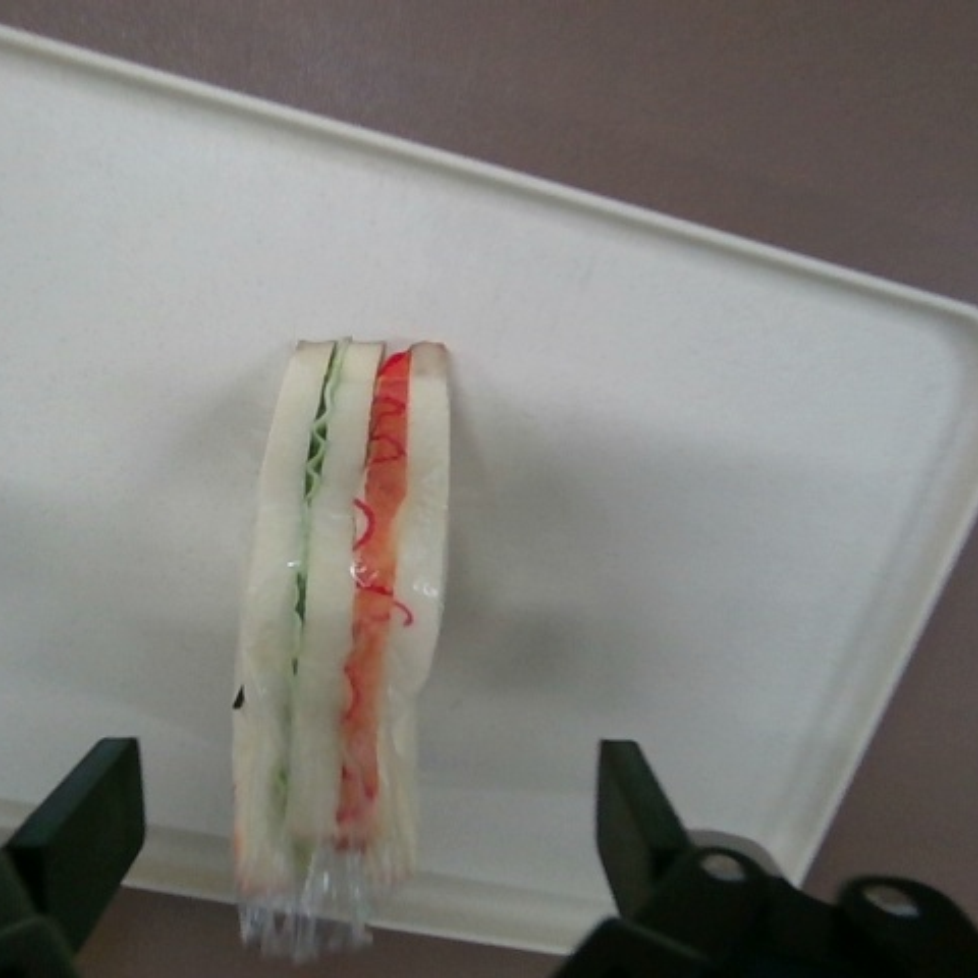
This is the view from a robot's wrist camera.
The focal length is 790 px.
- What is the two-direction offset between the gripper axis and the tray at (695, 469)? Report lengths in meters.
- Right 0.10m and up 0.05m
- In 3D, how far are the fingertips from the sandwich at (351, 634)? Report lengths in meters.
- 0.03m
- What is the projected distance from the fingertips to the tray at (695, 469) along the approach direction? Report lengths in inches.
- 4in
